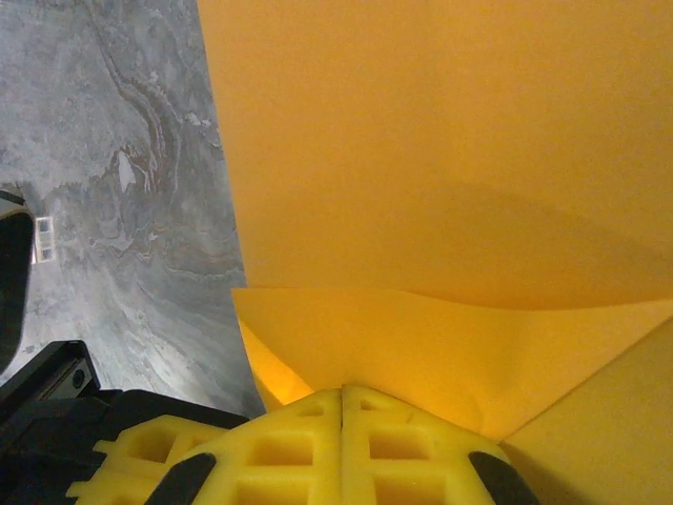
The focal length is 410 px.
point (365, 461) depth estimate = 6.1 centimeters
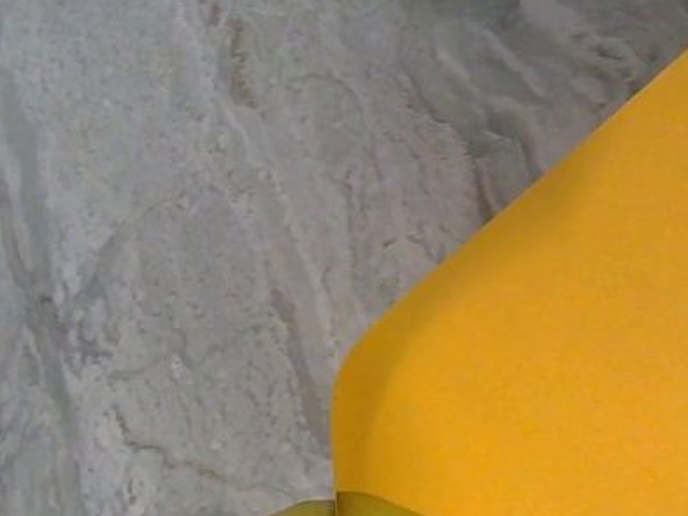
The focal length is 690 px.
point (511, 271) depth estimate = 14.3 centimeters
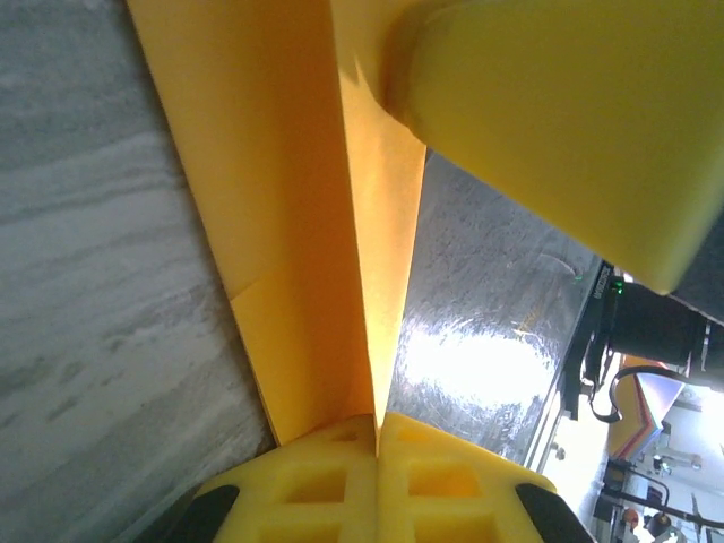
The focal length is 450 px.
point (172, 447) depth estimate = 6.2 centimeters
